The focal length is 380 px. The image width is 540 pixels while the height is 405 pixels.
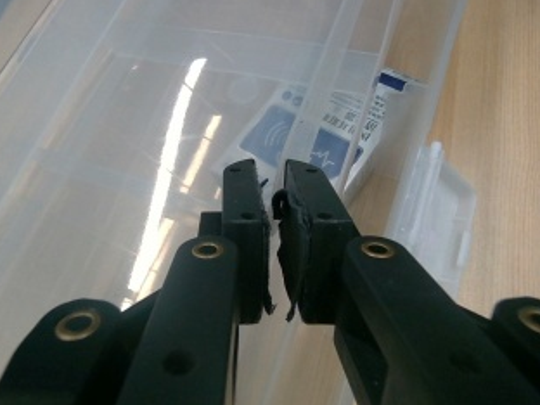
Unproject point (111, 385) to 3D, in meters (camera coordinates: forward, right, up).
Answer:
(0.054, -0.024, -0.027)

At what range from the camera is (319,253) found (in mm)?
84

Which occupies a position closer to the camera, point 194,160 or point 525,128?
point 194,160

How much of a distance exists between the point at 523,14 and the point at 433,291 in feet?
1.147

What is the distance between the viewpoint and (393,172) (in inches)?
10.76

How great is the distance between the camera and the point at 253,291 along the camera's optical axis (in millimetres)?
87

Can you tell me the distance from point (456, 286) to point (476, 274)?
0.065ft

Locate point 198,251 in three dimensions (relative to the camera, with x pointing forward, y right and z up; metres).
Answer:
(0.079, -0.015, -0.010)

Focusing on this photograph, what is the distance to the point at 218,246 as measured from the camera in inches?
3.11

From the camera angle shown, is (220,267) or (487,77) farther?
(487,77)

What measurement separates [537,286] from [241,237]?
0.762 ft

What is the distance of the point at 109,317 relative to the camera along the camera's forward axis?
5.9cm

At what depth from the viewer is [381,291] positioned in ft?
0.219

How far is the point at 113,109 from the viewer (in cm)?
24.9

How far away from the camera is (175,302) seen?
6.3 centimetres

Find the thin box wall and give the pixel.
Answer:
(362,64)

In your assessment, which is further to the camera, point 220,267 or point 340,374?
point 340,374

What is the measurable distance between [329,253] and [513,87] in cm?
28.7

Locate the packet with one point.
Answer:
(310, 132)
